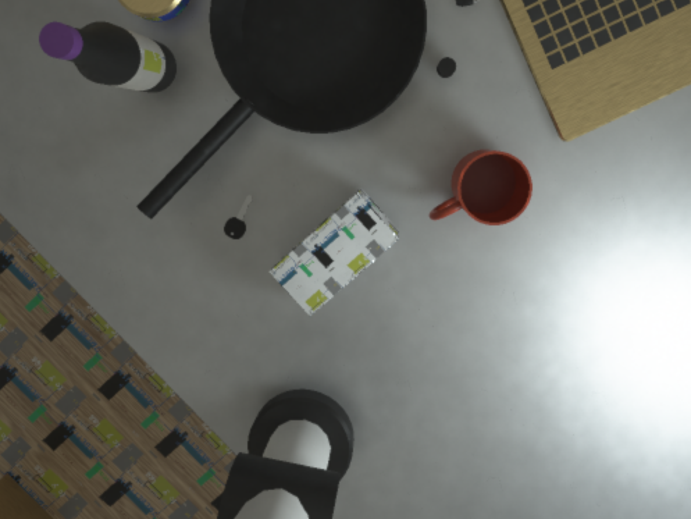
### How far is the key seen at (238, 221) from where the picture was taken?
0.852 m.

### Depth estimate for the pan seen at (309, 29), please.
0.805 m, roughly.

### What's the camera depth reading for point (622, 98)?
It's 0.783 m away.

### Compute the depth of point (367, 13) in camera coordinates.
That's 0.797 m.

